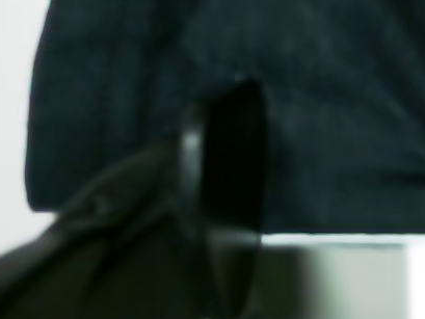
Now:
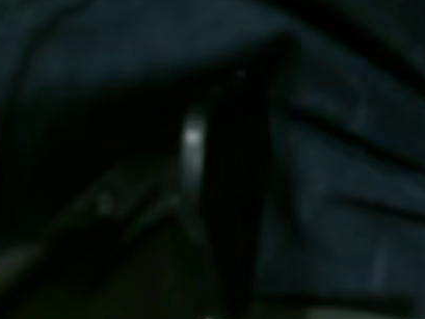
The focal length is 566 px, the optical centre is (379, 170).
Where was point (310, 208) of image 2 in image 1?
moved
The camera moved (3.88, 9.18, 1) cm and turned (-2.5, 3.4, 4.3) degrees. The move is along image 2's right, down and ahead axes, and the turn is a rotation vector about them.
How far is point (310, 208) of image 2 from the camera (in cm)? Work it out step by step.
Match in image 1: it moved, so can't triangulate
Depth by eye: about 11.6 cm
